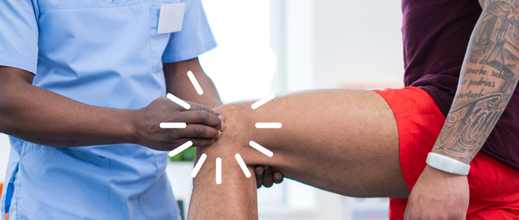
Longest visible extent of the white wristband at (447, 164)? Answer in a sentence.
It's 0.068m long.
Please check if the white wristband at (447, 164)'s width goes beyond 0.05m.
no
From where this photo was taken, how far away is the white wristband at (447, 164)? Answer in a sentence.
It's about 0.969m away.
